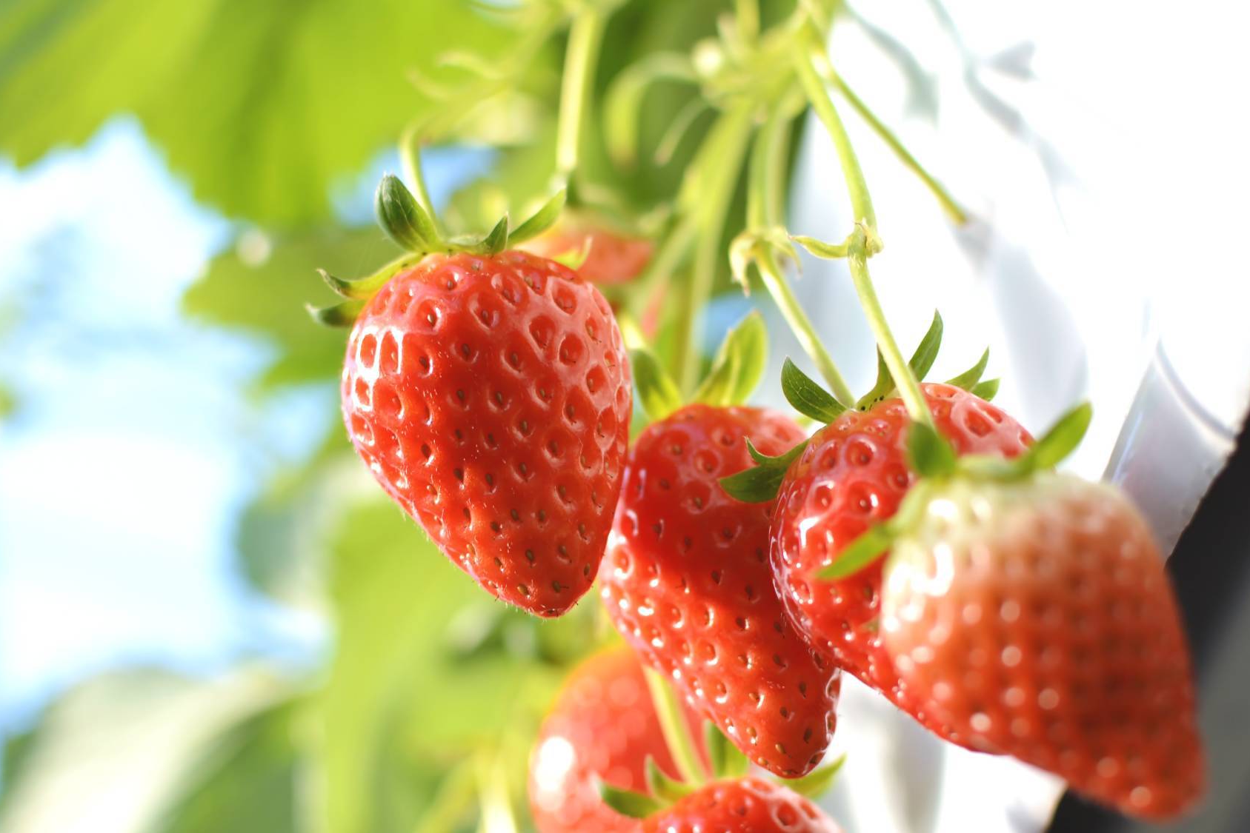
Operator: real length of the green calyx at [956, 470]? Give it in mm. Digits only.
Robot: 31
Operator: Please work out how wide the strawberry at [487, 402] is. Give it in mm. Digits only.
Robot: 32
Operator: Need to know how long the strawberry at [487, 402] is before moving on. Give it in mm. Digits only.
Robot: 52
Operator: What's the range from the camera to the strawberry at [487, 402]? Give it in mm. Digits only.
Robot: 216
